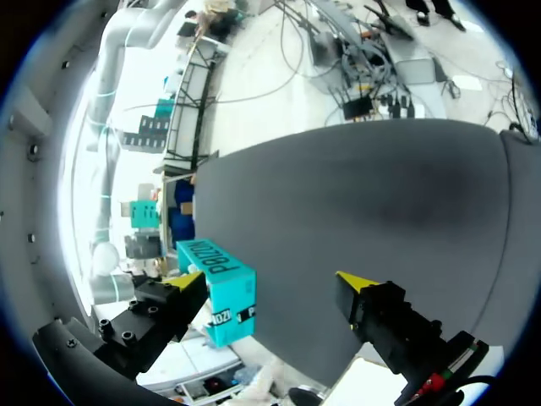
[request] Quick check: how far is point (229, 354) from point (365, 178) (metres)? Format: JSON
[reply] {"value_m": 3.329}
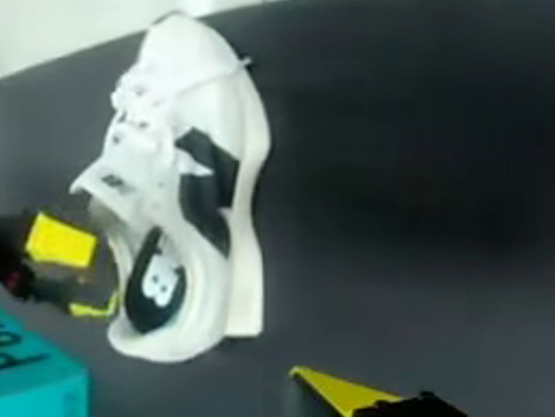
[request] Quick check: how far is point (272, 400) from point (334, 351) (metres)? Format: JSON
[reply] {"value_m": 0.077}
